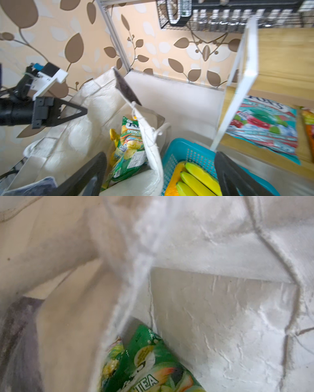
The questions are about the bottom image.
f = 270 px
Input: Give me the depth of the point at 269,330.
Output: The range from the camera to the point at 269,330 is 265 millimeters.
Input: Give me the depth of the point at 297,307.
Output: The range from the camera to the point at 297,307 is 243 millimeters.
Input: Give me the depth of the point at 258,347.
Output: The range from the camera to the point at 258,347 is 278 millimeters.
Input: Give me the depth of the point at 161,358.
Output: The range from the camera to the point at 161,358 is 291 millimeters.
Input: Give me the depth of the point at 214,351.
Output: The range from the camera to the point at 214,351 is 296 millimeters.
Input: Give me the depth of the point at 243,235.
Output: The range from the camera to the point at 243,235 is 166 millimeters.
